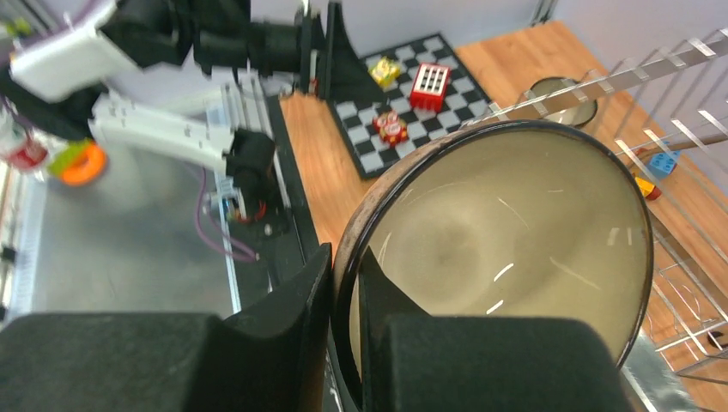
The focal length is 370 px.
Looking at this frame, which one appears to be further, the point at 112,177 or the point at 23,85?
the point at 112,177

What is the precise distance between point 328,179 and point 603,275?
0.582 m

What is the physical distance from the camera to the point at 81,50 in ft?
1.323

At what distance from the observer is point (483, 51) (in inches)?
33.73

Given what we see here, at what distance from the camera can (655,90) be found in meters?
0.709

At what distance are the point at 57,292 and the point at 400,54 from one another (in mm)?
808

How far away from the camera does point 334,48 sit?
1.262 feet

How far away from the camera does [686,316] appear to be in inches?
21.96

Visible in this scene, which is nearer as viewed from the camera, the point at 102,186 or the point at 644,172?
the point at 644,172

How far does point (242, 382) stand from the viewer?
4.8cm

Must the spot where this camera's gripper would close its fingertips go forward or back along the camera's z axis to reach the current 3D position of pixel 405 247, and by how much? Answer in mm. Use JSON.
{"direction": "forward", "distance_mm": 23}

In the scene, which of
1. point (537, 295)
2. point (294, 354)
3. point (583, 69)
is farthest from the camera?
point (583, 69)

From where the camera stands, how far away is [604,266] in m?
0.157

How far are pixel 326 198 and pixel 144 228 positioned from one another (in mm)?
340

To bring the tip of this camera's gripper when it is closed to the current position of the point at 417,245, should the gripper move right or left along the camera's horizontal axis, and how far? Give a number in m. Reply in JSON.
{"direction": "right", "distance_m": 0.033}

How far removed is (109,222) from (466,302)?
2.393 ft

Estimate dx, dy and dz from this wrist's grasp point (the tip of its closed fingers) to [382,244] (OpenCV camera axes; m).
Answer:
(0.016, -0.001, 0.016)

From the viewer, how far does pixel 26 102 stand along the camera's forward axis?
0.460 m

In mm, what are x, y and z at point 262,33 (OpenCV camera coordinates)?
(-103, -179, 385)

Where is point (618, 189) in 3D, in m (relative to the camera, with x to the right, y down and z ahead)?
(0.098, -0.005, 0.140)

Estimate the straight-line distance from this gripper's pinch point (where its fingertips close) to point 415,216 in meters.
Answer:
0.039

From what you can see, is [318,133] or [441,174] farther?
[318,133]

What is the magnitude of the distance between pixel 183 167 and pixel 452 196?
0.700m

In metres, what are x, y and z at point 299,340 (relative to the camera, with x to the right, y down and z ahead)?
(-0.012, 0.026, 0.070)

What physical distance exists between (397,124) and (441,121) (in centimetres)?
9.5

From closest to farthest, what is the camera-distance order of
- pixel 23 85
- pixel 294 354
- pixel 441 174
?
pixel 294 354, pixel 441 174, pixel 23 85

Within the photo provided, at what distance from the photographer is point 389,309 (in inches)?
3.29
